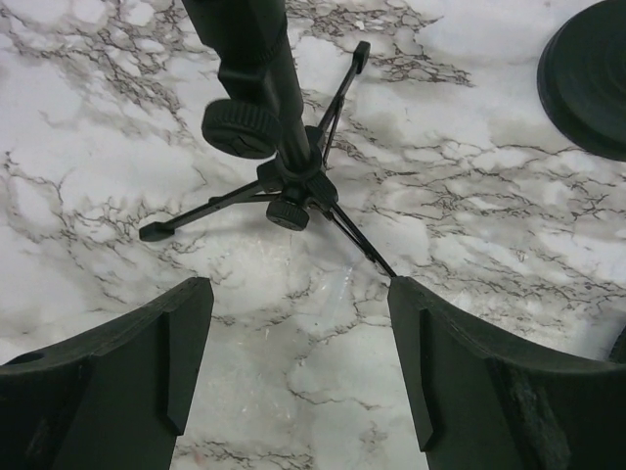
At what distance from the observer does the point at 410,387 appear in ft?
0.406

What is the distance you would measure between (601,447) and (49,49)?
39.1 cm

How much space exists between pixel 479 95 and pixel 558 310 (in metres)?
0.146

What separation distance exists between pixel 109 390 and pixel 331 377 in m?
0.170

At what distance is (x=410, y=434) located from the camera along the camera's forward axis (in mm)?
220

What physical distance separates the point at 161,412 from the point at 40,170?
10.08 inches

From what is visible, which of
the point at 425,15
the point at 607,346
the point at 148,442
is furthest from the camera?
the point at 425,15

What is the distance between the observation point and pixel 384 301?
0.236m

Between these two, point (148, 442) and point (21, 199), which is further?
point (21, 199)

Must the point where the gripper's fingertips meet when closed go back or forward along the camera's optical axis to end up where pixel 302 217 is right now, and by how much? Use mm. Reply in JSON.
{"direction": "forward", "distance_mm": 45}

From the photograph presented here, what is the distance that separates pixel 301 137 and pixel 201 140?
0.444 feet

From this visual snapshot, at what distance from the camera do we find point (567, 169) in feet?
0.788

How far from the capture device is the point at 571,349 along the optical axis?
0.220 meters

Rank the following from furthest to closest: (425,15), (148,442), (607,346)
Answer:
(425,15)
(607,346)
(148,442)

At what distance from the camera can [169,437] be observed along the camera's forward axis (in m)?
0.107

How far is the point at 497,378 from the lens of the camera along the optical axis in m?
0.065

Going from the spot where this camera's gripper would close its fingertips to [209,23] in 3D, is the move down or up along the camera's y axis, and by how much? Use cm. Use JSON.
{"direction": "up", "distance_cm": 6.9}

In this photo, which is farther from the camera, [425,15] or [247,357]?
[425,15]

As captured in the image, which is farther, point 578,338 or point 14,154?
point 14,154

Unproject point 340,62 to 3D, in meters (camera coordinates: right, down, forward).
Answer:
(0.018, -0.124, 0.271)

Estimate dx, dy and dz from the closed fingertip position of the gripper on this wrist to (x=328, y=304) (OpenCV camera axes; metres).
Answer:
(0.014, 0.022, 0.090)

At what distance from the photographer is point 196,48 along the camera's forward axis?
28.5 centimetres

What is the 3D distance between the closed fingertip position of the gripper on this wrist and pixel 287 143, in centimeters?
6.0

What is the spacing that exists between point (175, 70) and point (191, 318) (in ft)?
0.742

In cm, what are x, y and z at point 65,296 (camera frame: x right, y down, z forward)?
(-16.9, 4.0, 25.7)

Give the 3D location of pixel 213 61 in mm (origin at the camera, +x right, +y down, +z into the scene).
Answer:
(-75, -129, 281)

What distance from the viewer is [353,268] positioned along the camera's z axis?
0.241 m
